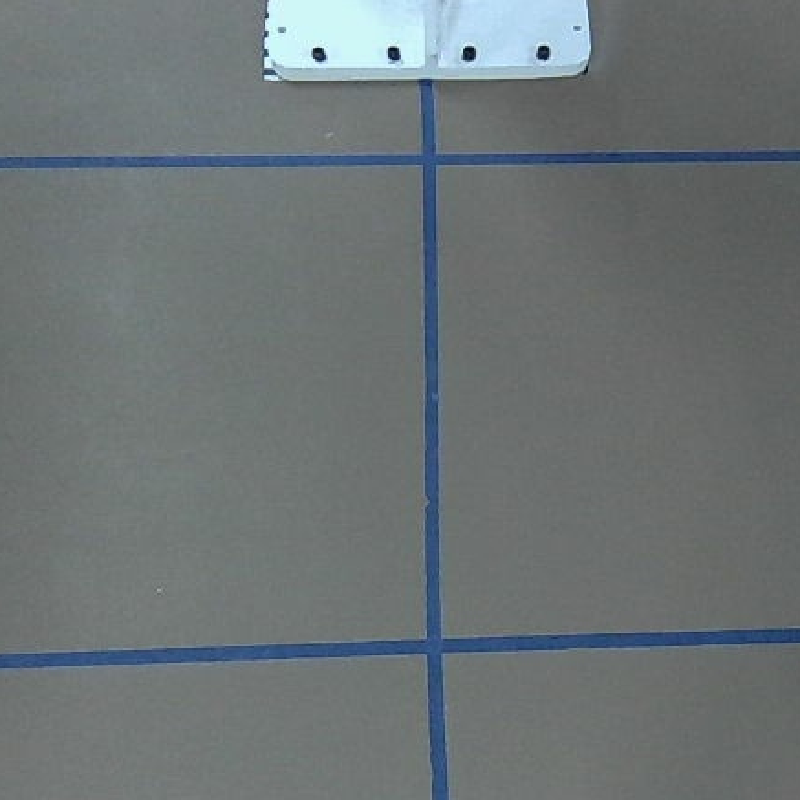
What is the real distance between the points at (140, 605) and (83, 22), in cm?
51.1
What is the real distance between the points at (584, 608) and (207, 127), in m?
0.496
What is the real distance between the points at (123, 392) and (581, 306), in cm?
33.9
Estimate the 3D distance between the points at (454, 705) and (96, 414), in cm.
33.1
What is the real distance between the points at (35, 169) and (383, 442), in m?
0.359
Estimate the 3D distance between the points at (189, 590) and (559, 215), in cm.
40.0
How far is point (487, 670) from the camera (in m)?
0.830
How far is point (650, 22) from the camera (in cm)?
106.8
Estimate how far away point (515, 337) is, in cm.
93.1
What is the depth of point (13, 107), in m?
1.001
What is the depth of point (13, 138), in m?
0.986
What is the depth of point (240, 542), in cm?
85.9
